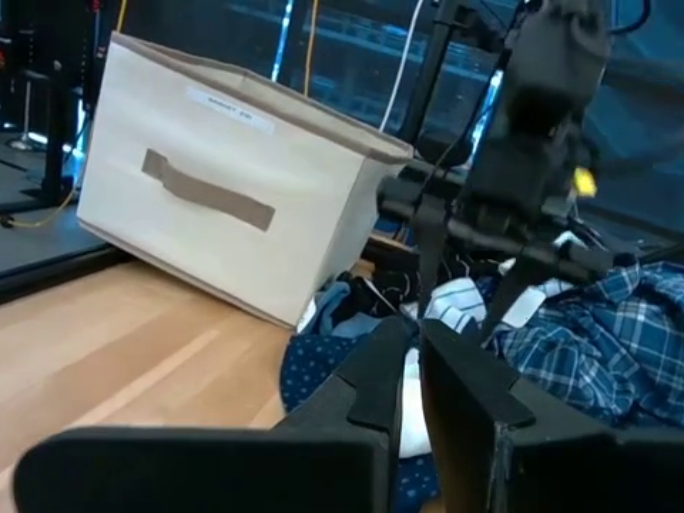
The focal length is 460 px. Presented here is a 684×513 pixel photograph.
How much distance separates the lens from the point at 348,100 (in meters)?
3.33

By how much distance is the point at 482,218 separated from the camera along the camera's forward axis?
1.078ft

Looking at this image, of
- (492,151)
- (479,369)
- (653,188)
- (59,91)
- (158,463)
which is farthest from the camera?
(653,188)

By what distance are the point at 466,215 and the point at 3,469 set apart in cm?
33.0

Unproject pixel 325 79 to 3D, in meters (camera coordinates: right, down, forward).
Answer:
(-0.114, -1.273, 3.326)

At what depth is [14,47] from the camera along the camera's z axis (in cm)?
231.8

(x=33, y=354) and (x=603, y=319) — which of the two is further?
(x=603, y=319)

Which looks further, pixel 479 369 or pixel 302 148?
pixel 302 148

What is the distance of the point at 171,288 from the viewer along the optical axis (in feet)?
1.68

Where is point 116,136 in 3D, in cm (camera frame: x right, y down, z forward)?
(-23.5, -12.6, 49.0)

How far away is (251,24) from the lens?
3.29 meters

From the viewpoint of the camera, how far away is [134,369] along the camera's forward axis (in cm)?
37.5

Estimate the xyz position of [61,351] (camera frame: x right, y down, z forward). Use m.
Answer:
(-0.222, 0.075, 0.372)

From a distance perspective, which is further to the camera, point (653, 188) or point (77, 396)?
point (653, 188)

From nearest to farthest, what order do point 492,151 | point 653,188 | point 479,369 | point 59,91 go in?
point 479,369, point 492,151, point 59,91, point 653,188

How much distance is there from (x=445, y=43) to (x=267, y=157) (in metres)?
0.84

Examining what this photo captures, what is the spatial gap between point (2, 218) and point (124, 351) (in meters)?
2.52

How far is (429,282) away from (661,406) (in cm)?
24.9

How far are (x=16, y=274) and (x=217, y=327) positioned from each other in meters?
0.18

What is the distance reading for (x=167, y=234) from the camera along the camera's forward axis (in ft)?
1.65

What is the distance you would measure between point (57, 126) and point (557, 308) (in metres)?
2.96

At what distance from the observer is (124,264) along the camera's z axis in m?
0.53

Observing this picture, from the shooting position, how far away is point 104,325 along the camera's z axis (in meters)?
0.42
